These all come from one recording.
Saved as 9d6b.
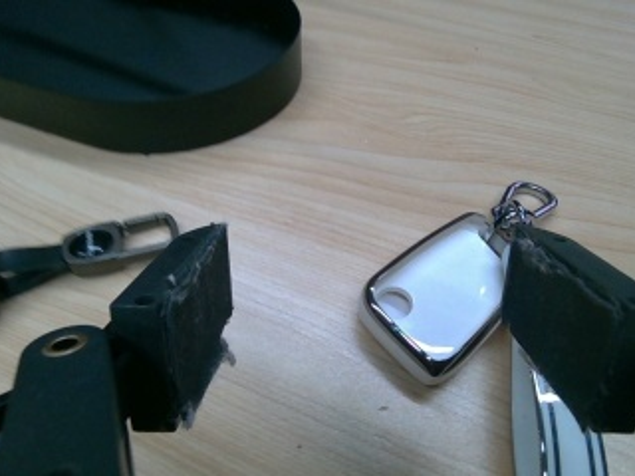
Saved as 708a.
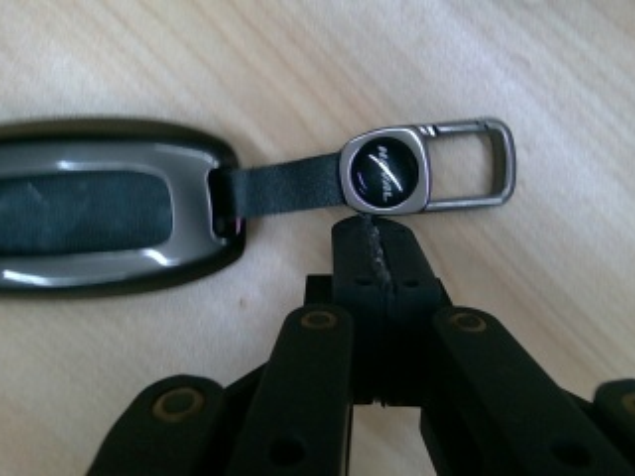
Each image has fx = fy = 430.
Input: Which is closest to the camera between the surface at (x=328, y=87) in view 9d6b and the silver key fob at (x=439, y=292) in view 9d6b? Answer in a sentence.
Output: Out of the surface at (x=328, y=87) in view 9d6b and the silver key fob at (x=439, y=292) in view 9d6b, closest to the camera is the silver key fob at (x=439, y=292) in view 9d6b.
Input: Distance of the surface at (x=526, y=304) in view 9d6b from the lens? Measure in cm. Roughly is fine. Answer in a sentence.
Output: The surface at (x=526, y=304) in view 9d6b sits 9 cm from the camera.
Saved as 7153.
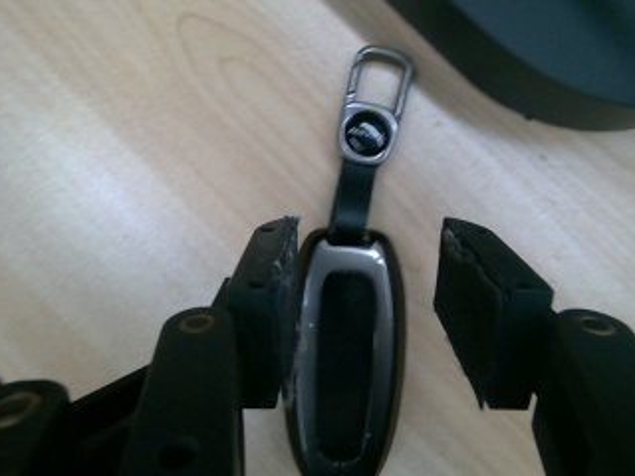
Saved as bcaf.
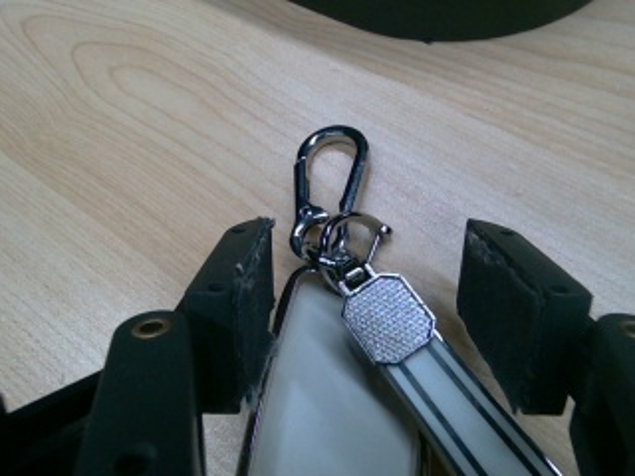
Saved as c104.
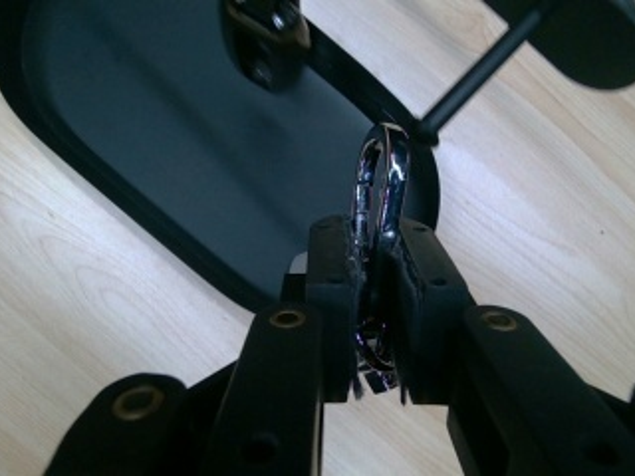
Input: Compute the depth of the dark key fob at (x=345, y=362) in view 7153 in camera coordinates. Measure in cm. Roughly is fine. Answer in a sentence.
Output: The dark key fob at (x=345, y=362) in view 7153 is at a depth of 14 cm.
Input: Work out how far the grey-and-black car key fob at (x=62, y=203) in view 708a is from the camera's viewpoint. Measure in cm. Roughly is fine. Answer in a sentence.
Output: Looking through the camera, the grey-and-black car key fob at (x=62, y=203) in view 708a is about 10 cm away.
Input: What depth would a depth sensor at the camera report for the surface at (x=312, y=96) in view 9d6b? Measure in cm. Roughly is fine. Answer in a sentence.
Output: Along the camera's viewing axis, the surface at (x=312, y=96) in view 9d6b is 25 cm out.
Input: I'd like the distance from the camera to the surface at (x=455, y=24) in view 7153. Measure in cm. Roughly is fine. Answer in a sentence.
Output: The surface at (x=455, y=24) in view 7153 sits 13 cm from the camera.
